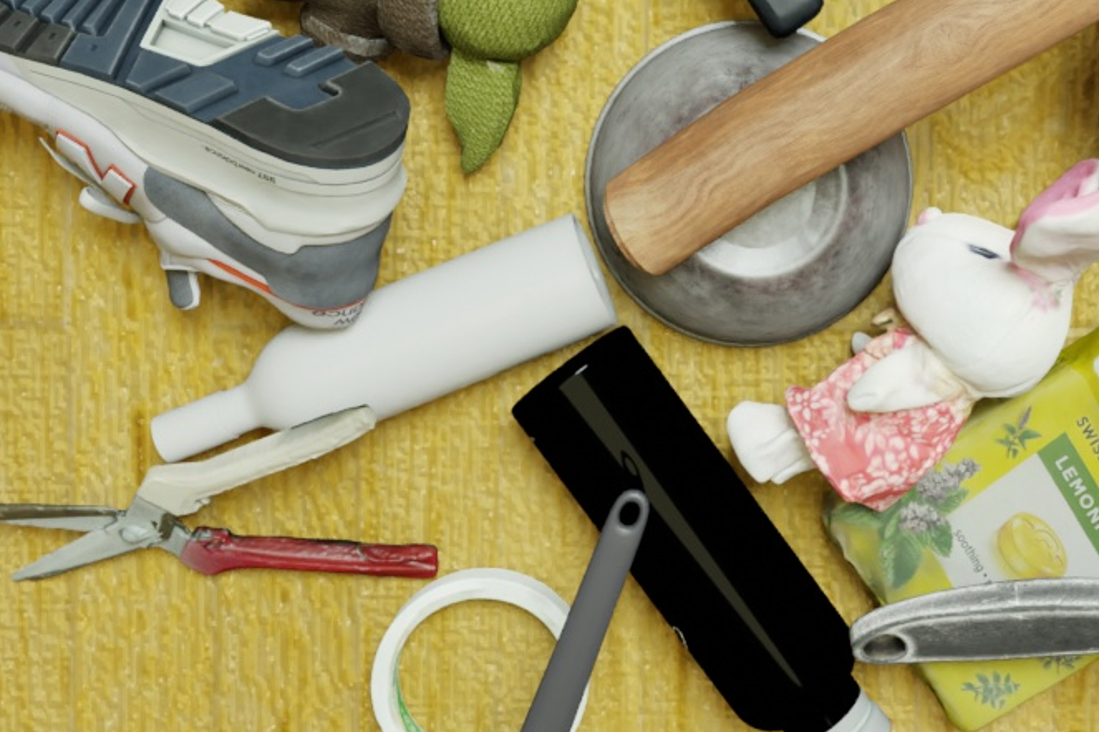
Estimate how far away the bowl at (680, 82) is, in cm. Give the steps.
Edge pixels: (583, 179), (913, 179)
Physical span: about 13.9 cm
Span in the image = 913 - 583 = 330 px
Focal length: about 1520 px
Depth = focal length * physical span / span in the image = 1520 * 13.9 / 330 = 64.0 cm
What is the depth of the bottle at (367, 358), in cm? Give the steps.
Edge pixels: (156, 446), (601, 267)
Physical span: about 20.3 cm
Span in the image = sqrt((601 - 156)^2 + (446 - 267)^2) = 480 px
Depth = focal length * physical span / span in the image = 1520 * 20.3 / 480 = 64.3 cm
